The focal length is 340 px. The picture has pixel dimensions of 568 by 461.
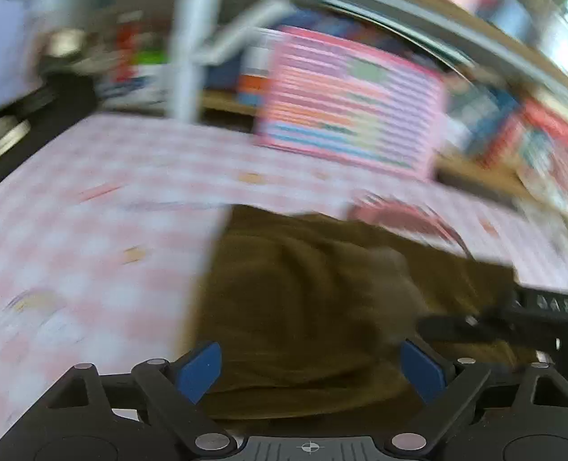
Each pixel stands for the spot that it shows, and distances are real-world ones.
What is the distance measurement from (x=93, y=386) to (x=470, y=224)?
1.854 feet

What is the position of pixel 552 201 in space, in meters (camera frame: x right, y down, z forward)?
(0.643, -0.089, 0.623)

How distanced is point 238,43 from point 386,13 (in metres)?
0.29

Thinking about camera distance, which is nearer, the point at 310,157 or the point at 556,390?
the point at 556,390

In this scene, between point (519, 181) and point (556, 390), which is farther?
point (519, 181)

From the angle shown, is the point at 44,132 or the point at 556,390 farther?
the point at 44,132

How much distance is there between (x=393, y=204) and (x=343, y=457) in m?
0.47

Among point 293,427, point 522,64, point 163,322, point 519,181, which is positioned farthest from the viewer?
point 519,181

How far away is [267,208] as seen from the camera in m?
0.41

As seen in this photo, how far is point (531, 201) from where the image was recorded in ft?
2.00

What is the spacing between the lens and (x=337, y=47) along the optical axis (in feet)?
1.66

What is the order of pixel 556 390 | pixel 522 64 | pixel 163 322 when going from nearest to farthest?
pixel 556 390 < pixel 163 322 < pixel 522 64

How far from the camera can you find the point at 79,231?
12.47 inches

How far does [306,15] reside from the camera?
516 mm

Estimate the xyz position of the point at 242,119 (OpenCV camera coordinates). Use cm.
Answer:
(-7.9, -20.6, 60.0)

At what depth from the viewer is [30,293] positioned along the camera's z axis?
0.795 ft

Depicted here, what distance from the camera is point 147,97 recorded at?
593mm

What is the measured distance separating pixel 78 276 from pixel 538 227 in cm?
82.0

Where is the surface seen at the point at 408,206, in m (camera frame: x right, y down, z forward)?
(0.189, -0.038, 0.491)

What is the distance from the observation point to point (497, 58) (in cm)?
56.9

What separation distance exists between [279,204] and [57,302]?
0.28m

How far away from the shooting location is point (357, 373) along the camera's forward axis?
21.0 cm

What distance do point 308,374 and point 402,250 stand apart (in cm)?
19.7
